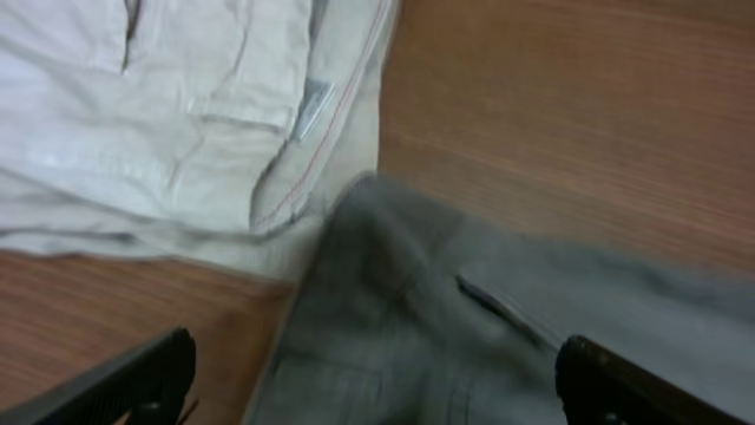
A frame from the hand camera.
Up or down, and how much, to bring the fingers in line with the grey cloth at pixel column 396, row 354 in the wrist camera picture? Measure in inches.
down 3 inches
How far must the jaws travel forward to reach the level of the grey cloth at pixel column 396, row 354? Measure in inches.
about 3 inches
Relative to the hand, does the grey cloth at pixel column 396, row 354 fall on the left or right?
right
